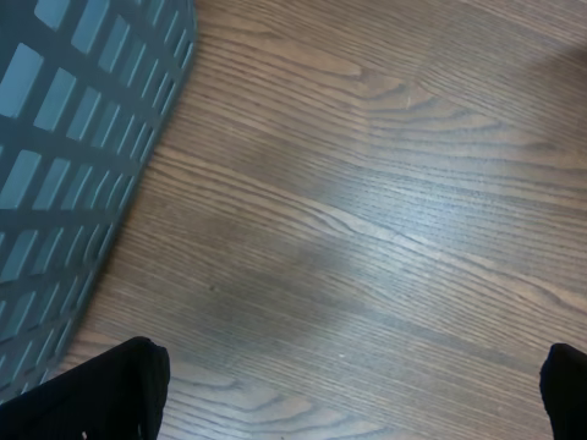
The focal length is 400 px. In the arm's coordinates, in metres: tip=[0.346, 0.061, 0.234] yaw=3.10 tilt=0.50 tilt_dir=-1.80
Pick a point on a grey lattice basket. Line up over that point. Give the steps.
Grey lattice basket: at (73, 65)
Spot straight below the gripper: (320, 270)
Gap right in the picture ≈ -0.109 m
Gap up in the picture ≈ 0.102 m
Picture right, in the arm's axes = (cos(yaw), sin(yaw)) = (cos(3.10), sin(3.10)) = (-0.999, 0.042)
Picture up, in the arm's axes = (-sin(yaw), cos(yaw)) = (-0.042, -0.999)
Move = gap right * picture right + gap up * picture up = -0.109 * (-0.999, 0.042) + 0.102 * (-0.042, -0.999) = (0.105, -0.106) m
New position = tip + move = (0.346, 0.061) + (0.105, -0.106) = (0.451, -0.045) m
Distance to move = sqrt(0.105^2 + (-0.106)^2) = 0.149 m
Lined up before moving (within 0.02 m)? 0.149 >= 0.02, so no
